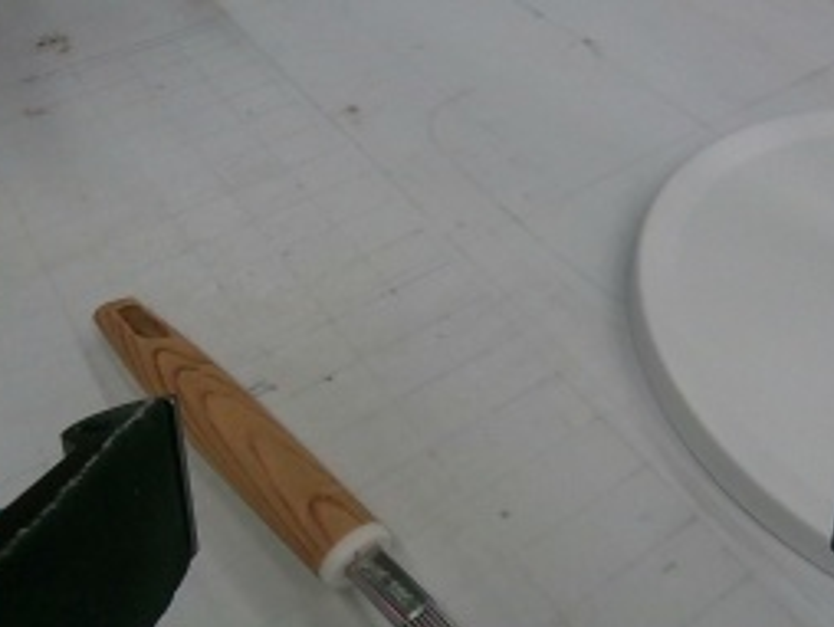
will need to grip the wooden handle at (x=313, y=513), how wide is it Answer: 1.9 centimeters
Give me the depth of the wooden handle at (x=313, y=513). Answer: 16.8 centimeters
